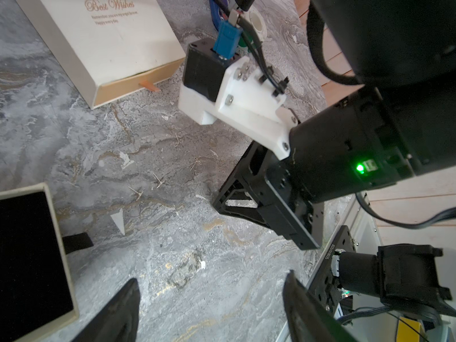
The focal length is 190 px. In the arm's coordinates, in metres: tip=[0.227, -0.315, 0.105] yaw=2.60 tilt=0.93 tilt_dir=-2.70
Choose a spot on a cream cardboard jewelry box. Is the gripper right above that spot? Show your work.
Cream cardboard jewelry box: at (111, 40)
Going straight down, the gripper lands at: (148, 260)
Offset right in the image ~ -0.055 m
Offset up in the image ~ 0.148 m
Image right, in the arm's axes = (cos(yaw), sin(yaw)) = (cos(2.60), sin(2.60)) = (-0.857, 0.516)
Image up, in the arm's axes = (-sin(yaw), cos(yaw)) = (-0.516, -0.857)
Move = offset right * image right + offset up * image up = -0.055 * (-0.857, 0.516) + 0.148 * (-0.516, -0.857) = (-0.029, -0.155) m
New position = tip + move = (0.227, -0.315) + (-0.029, -0.155) = (0.198, -0.470) m
Length of the move = sqrt((-0.029)**2 + (-0.155)**2) = 0.158 m
Lined up (within 0.02 m)? 0.158 >= 0.02, so no
